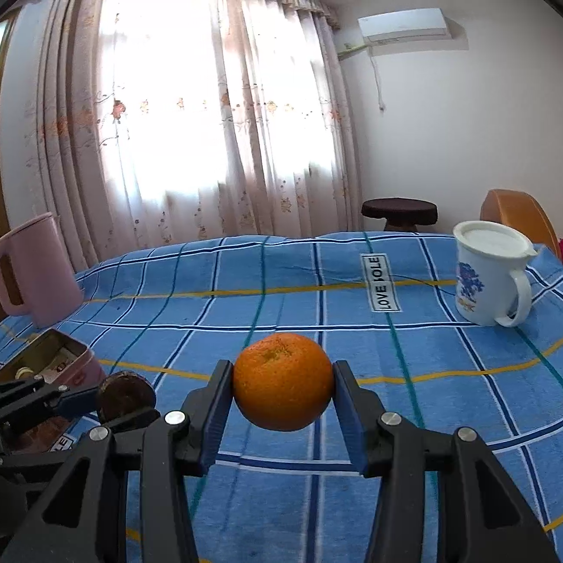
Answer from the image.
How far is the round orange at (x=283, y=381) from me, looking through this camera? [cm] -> About 9.9 cm
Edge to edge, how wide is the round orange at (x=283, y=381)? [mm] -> About 44 mm
